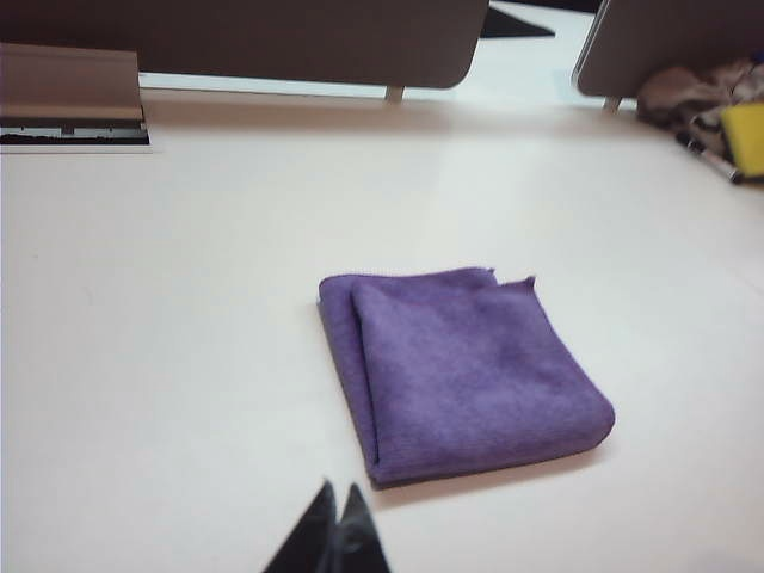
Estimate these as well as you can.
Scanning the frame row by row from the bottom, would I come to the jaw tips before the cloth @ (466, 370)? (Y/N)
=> Y.
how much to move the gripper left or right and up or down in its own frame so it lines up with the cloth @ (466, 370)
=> You'd move 5.4 centimetres to the right and 13.5 centimetres down.
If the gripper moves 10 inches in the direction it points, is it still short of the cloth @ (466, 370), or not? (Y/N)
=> N
